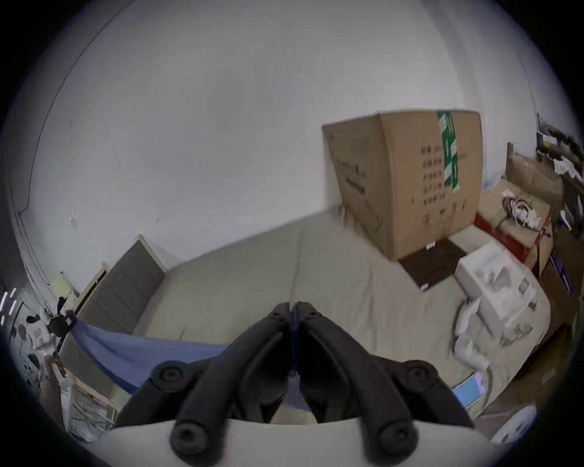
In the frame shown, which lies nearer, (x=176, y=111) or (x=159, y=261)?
(x=176, y=111)

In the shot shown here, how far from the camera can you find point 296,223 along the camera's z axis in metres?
1.09

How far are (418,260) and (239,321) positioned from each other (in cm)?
71.2

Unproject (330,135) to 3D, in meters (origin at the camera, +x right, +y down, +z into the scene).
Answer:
(0.206, -0.529, 0.821)

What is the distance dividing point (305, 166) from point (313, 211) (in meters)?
0.30

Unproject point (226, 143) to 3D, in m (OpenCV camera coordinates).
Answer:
(-0.378, -0.516, 0.861)

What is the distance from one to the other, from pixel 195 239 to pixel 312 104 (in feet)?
3.87

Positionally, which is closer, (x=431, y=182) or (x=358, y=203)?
(x=431, y=182)

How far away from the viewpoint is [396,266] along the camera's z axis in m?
0.55

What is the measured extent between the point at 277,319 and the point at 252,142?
99.3cm

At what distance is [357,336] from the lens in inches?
16.02

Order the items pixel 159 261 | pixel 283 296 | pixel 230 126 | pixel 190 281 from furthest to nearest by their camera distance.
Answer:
pixel 159 261
pixel 190 281
pixel 230 126
pixel 283 296

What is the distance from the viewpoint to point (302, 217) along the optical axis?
44.40 inches

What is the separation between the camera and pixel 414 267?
513mm

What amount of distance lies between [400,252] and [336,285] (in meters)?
0.28

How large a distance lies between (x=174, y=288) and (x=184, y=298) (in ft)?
0.66

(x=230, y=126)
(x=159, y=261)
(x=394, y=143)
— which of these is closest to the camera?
(x=394, y=143)

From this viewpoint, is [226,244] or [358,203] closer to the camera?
[358,203]

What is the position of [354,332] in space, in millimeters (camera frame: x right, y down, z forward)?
(179, 281, 419)

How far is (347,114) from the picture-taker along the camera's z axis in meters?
0.81

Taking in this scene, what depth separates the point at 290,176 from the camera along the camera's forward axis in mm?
992

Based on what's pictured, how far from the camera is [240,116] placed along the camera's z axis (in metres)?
0.79

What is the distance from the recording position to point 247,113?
0.79m
